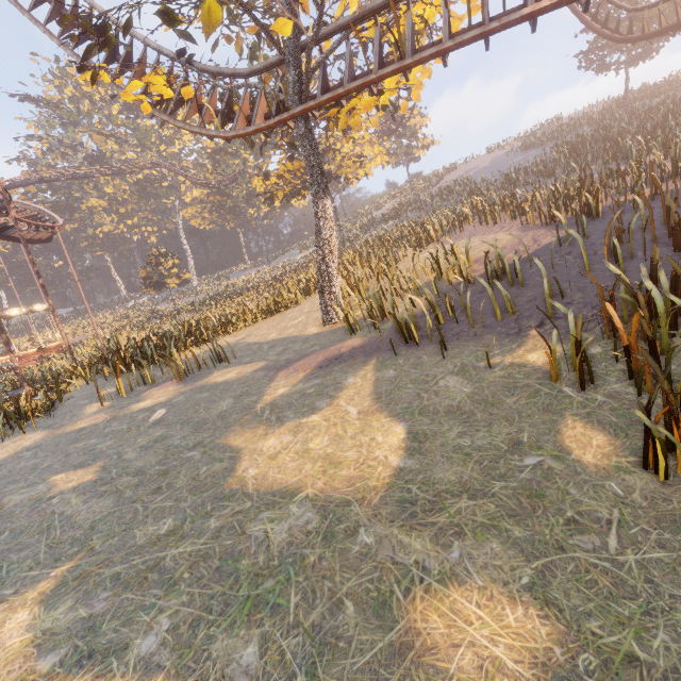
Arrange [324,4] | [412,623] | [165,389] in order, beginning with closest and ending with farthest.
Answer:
[412,623] < [324,4] < [165,389]

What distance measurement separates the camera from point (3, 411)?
30.5 ft

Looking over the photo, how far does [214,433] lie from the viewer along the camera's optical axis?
6.25 metres

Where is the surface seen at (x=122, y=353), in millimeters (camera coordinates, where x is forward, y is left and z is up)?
(15203, 9716, -594)

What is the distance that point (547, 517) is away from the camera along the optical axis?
9.87 feet

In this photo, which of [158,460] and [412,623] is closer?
[412,623]

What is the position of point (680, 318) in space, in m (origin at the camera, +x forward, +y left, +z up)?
(4.91, -4.90, 0.31)

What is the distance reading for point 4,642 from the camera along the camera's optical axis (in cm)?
299

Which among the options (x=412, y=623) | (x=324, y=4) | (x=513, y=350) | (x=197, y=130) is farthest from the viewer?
(x=197, y=130)

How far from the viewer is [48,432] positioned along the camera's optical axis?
28.6ft

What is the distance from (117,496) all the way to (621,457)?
20.7ft

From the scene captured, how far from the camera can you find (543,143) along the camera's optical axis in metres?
40.2

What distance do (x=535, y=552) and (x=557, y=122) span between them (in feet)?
206

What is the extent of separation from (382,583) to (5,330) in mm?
42370

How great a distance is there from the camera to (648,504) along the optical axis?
114 inches

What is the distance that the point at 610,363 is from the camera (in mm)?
4805

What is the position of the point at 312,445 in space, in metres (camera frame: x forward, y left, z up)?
(5.08, 0.42, -1.56)

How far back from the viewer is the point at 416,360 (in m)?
7.01

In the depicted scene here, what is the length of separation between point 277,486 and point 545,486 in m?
2.99

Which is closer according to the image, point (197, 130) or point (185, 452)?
point (185, 452)

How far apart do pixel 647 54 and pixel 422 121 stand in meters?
23.7

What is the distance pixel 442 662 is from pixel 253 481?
2.96 m

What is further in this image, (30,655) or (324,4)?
(324,4)
